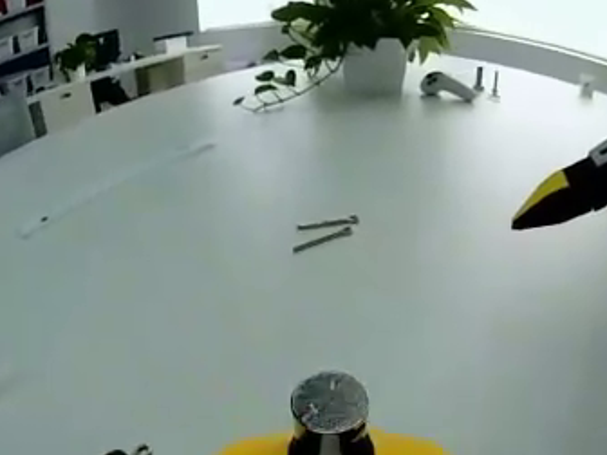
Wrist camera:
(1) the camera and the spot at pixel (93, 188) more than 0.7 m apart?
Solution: no
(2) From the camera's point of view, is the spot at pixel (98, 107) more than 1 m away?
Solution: yes
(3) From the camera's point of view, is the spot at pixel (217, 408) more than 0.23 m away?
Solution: no
